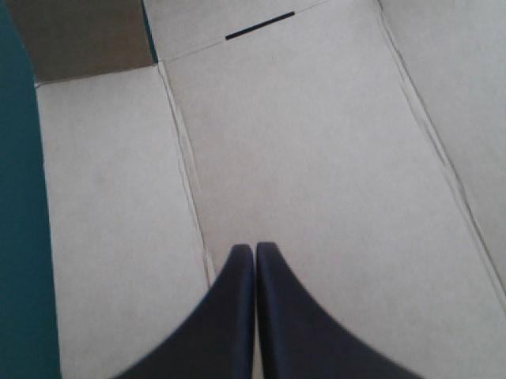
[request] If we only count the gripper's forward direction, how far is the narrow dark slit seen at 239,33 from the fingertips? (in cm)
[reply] 23.5
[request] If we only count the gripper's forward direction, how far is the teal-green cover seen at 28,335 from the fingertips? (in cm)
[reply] 11.4
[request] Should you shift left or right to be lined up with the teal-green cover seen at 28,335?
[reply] left
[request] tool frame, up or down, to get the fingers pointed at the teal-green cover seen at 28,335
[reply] down
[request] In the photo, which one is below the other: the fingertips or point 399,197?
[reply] the fingertips
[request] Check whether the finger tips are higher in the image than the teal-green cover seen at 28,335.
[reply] yes
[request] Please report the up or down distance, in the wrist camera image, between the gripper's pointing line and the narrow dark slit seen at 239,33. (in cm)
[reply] up: 6.3
